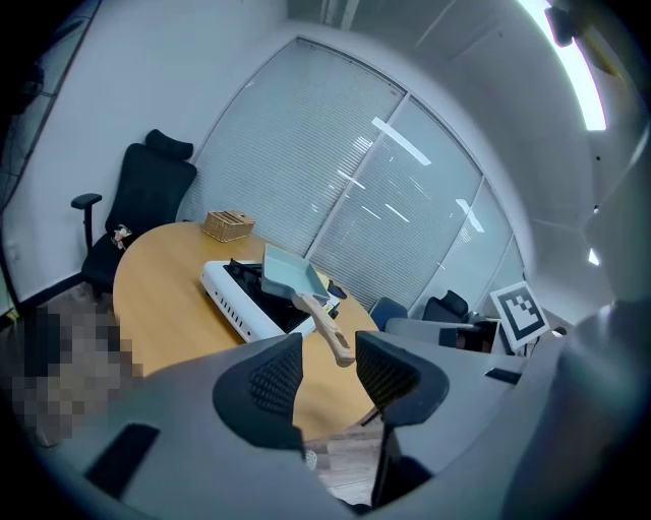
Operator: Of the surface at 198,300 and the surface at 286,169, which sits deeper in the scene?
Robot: surface at 286,169
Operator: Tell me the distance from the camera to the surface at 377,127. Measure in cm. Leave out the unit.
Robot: 84.2
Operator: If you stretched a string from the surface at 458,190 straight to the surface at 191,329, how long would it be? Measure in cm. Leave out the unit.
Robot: 175.9
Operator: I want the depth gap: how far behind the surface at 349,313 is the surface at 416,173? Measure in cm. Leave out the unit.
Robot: 32.3
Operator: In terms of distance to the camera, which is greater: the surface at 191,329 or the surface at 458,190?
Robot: surface at 458,190
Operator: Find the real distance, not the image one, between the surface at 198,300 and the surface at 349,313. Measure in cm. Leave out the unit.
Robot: 54.1
